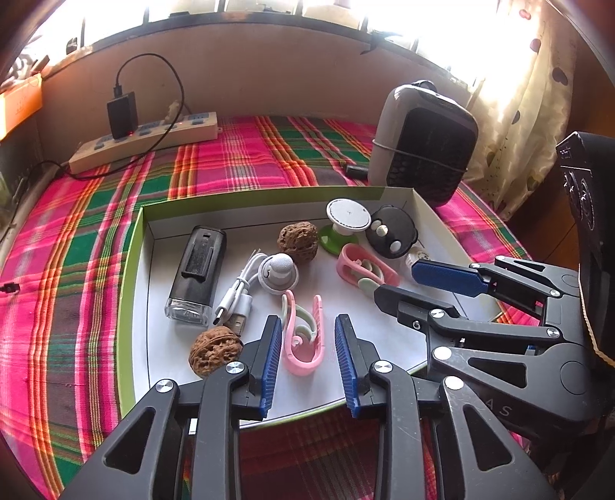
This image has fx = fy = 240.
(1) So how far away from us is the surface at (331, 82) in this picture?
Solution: About 37.0cm from the camera.
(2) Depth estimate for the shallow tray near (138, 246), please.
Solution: Maybe 12.6cm.
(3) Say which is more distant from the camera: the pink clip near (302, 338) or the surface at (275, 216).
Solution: That's the surface at (275, 216).
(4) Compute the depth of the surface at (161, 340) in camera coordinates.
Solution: That's 11.6cm.
